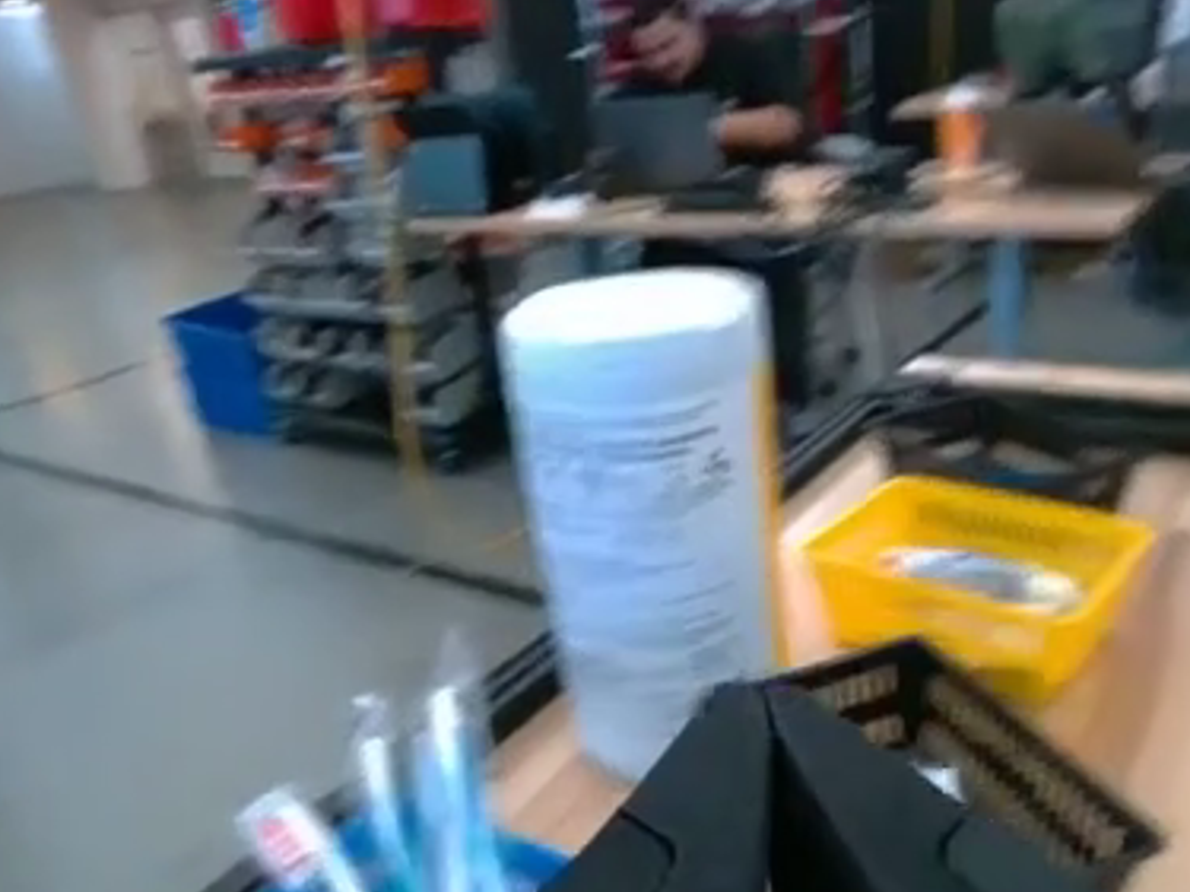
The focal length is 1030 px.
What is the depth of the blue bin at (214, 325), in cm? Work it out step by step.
True span ≈ 48.8 cm
Opposite edges: (206, 302), (249, 432)
Span in the image = √((249 - 206)² + (432 - 302)²) = 137 px
Depth = focal length × true span / span in the image = 1030 × 48.8 / 137 = 366.9 cm
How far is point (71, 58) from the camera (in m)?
5.054
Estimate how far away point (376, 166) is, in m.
2.787
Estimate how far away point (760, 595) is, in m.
0.442
